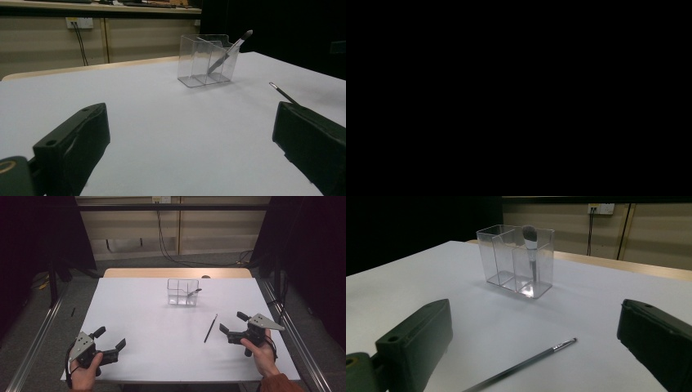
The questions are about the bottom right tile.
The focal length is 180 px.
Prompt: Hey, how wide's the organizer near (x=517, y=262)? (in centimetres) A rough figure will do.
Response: 13

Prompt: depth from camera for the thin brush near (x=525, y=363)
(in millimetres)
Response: 195

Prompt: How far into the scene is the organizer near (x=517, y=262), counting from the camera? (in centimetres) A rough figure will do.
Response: 28

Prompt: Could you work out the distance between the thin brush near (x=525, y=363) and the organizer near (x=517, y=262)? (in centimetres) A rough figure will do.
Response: 15

